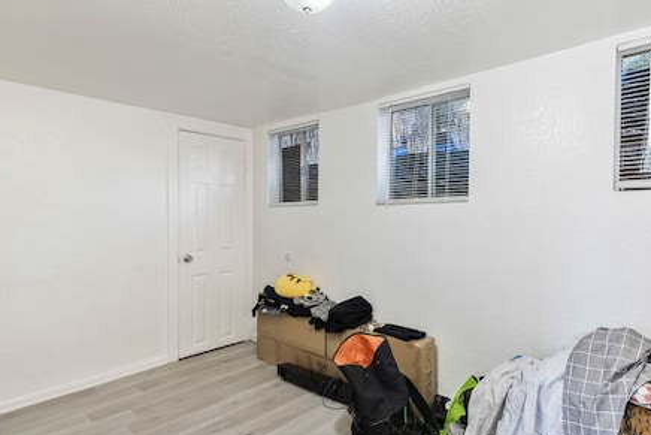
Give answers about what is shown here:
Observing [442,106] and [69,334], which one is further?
[69,334]

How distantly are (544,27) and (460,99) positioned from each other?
0.79 metres

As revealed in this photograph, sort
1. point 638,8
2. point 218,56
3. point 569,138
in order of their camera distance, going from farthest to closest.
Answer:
point 218,56 > point 569,138 > point 638,8

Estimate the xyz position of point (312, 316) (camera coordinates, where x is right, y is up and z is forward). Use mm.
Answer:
(-78, -789, 2996)

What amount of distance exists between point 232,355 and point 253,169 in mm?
1873

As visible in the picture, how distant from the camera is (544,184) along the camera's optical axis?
2.00 meters

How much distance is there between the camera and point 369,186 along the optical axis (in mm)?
2952

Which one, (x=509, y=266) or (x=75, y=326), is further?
(x=75, y=326)

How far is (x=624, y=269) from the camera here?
170 centimetres

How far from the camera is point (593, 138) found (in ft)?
5.95

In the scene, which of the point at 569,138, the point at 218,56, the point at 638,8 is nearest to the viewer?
the point at 638,8

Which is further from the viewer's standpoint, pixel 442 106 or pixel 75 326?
pixel 75 326

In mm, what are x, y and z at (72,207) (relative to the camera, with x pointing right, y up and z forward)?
(-1884, 75, 3095)

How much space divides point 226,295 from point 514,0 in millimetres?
3463

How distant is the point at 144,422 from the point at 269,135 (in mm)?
2615

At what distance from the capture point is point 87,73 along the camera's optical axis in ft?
8.62

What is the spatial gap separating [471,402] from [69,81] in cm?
325

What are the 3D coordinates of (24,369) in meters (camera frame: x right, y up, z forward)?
(-2.09, -1.08, 2.90)

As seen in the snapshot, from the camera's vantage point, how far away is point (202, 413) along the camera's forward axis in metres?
2.61

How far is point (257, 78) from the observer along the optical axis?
8.50 ft

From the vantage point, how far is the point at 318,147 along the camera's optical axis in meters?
3.41

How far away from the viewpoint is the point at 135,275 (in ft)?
11.1

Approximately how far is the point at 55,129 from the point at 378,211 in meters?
2.46
